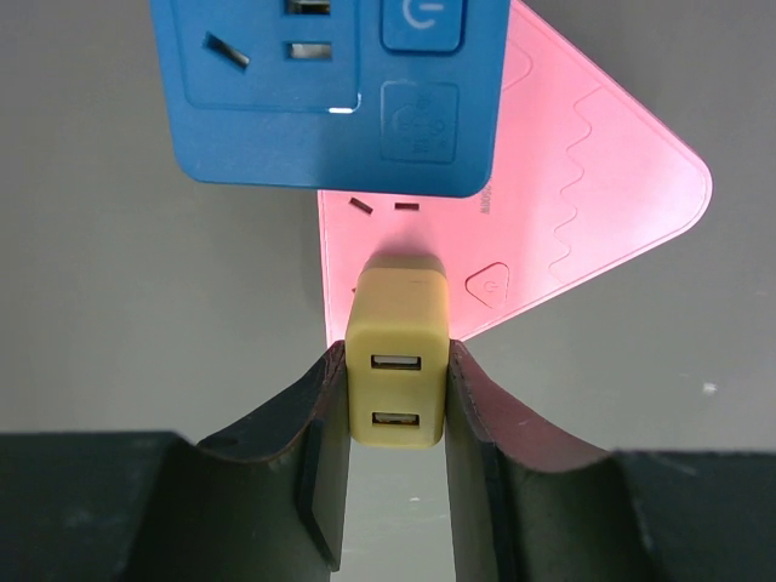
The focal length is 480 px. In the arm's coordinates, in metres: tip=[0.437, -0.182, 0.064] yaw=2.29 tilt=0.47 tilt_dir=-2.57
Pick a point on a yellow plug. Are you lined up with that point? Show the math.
Yellow plug: pixel (397, 336)
Going straight down, the gripper lands at: (397, 352)
Error right in the image ≈ -0.001 m
Error up in the image ≈ 0.023 m
Image right, in the arm's axes = (cos(yaw), sin(yaw)) = (cos(2.29), sin(2.29)) = (-0.659, 0.752)
Image up, in the arm's axes = (-sin(yaw), cos(yaw)) = (-0.752, -0.659)
Move = error right × image right + error up × image up = -0.001 × (-0.659, 0.752) + 0.023 × (-0.752, -0.659) = (-0.017, -0.016) m
New position = tip + move = (0.437, -0.182) + (-0.017, -0.016) = (0.420, -0.198) m
Distance to move = √((-0.017)² + (-0.016)²) = 0.023 m
Lined up (within 0.02 m)? 0.023 ≥ 0.02, so no
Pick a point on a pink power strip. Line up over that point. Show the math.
Pink power strip: pixel (594, 184)
Going straight down, the gripper lands at: (397, 352)
Error right in the image ≈ 0.058 m
Error up in the image ≈ 0.051 m
Image right, in the arm's axes = (cos(yaw), sin(yaw)) = (cos(2.29), sin(2.29)) = (-0.659, 0.752)
Image up, in the arm's axes = (-sin(yaw), cos(yaw)) = (-0.752, -0.659)
Move = error right × image right + error up × image up = 0.058 × (-0.659, 0.752) + 0.051 × (-0.752, -0.659) = (-0.077, 0.010) m
New position = tip + move = (0.437, -0.182) + (-0.077, 0.010) = (0.360, -0.172) m
Distance to move = √((-0.077)² + 0.010²) = 0.078 m
Already lined up (within 0.02 m)? 0.078 ≥ 0.02, so no
